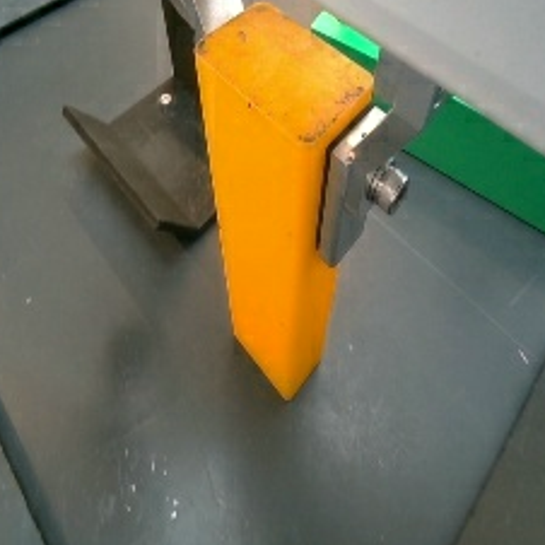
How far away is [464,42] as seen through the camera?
0.06 meters

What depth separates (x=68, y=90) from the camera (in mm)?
336

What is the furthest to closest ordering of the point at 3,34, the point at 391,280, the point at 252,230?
1. the point at 3,34
2. the point at 391,280
3. the point at 252,230

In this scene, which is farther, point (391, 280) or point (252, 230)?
point (391, 280)

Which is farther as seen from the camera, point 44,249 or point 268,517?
point 44,249

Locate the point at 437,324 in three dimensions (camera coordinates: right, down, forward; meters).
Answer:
(0.106, 0.025, 0.244)

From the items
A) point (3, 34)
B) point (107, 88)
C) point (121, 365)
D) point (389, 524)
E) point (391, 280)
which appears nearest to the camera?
point (389, 524)

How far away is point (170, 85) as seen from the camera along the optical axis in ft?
1.08

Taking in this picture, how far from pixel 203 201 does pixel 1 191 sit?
162mm

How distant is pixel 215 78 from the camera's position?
0.12 metres

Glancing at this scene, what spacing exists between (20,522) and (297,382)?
14.9 cm

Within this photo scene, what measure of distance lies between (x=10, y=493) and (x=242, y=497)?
11.7cm

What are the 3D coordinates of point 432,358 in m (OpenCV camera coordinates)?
(0.099, 0.040, 0.235)

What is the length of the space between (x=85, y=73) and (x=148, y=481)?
11.39 inches

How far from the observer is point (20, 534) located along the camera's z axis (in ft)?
0.59

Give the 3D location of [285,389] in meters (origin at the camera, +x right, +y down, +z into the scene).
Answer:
(0.007, 0.050, 0.216)

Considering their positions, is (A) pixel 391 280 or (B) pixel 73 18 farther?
(B) pixel 73 18

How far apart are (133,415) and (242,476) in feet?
0.23

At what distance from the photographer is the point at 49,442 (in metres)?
0.21

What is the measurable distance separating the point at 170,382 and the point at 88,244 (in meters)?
0.10

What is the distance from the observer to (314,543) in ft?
0.64

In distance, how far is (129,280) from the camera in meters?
0.26

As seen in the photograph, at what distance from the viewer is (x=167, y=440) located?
21.3cm
